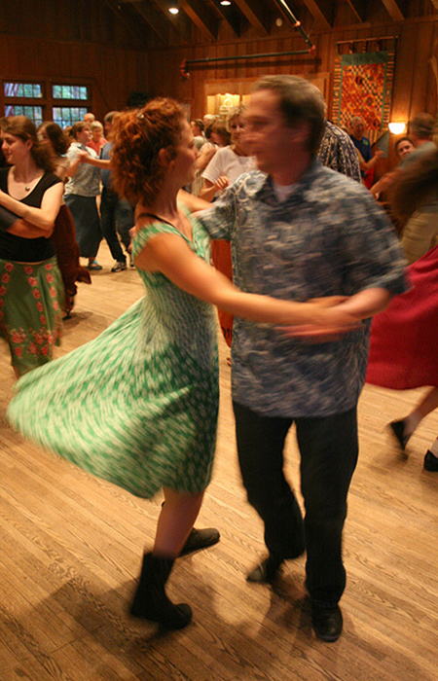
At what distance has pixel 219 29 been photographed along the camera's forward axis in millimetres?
12367

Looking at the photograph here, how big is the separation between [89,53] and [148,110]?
1346 centimetres

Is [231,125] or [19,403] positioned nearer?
[19,403]

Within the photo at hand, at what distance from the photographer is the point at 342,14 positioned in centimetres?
1034

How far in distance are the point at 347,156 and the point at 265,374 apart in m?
1.62

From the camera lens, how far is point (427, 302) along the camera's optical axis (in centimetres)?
266

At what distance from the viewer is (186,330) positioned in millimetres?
1648

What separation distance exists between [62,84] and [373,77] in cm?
680

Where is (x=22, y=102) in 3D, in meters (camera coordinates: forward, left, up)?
(13.05, 4.02, 4.87)

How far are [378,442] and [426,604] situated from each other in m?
1.17

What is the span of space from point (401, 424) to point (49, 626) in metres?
1.67

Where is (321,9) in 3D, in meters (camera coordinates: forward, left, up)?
(10.35, -1.67, 5.38)

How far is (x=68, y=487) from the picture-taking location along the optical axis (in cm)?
273

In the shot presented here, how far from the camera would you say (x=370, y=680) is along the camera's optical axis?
1.71 metres

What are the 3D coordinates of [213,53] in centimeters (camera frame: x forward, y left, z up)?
(1255, 11, 564)

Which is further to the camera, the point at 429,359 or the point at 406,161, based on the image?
the point at 429,359

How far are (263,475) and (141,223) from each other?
754 mm

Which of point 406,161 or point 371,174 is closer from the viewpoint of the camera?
point 406,161

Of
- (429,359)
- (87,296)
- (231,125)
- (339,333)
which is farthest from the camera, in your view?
(87,296)

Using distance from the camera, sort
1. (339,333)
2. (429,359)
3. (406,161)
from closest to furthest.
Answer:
(339,333)
(406,161)
(429,359)

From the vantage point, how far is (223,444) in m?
3.10

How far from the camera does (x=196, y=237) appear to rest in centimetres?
168

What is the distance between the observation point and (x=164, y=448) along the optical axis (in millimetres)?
1648
